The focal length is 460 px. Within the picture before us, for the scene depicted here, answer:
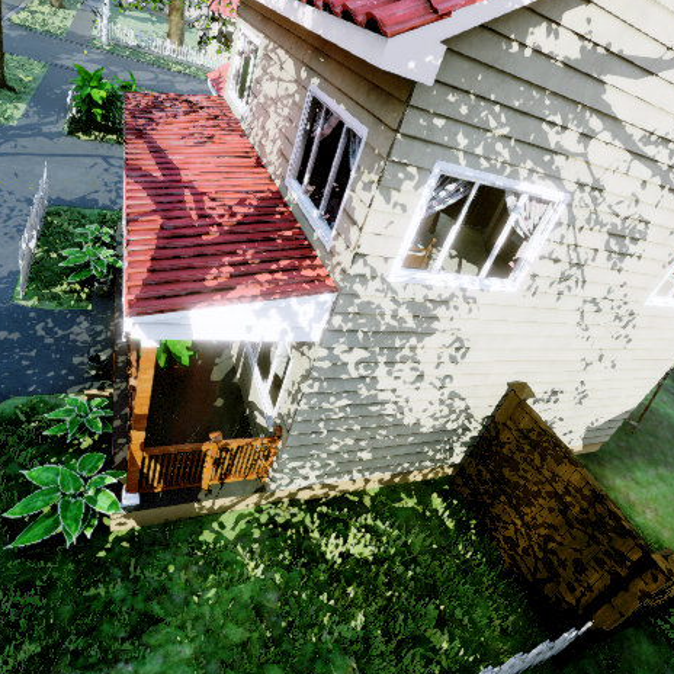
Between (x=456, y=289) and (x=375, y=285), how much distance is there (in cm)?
115

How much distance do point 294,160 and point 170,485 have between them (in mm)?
4688

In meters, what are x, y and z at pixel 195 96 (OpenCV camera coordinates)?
(-3.15, -5.42, 10.32)

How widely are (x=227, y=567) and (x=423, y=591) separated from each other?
2747 millimetres

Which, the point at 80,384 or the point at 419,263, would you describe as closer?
the point at 419,263

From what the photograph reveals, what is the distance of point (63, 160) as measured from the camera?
1456 cm

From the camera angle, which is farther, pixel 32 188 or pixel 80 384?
pixel 32 188

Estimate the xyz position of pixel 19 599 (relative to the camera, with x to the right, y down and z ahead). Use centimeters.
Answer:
(-340, 281, 547)

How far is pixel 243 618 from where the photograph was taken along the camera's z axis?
597 centimetres

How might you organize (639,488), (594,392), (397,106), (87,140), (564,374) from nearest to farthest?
1. (397,106)
2. (564,374)
3. (594,392)
4. (639,488)
5. (87,140)

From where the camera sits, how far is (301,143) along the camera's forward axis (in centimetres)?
622

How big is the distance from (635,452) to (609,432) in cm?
165

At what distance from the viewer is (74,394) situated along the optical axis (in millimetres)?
7896

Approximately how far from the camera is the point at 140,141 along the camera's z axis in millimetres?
7719

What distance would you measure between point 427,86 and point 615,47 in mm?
2020

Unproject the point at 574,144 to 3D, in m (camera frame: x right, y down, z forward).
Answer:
(2.58, -2.09, 4.75)

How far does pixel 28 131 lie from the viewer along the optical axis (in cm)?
1551

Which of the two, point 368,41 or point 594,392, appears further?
point 594,392

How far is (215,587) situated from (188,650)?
703 millimetres

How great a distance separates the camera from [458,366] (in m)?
6.63

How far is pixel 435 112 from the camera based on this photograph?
402cm

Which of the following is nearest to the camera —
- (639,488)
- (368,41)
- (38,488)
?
(368,41)

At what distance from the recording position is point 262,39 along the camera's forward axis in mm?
7927
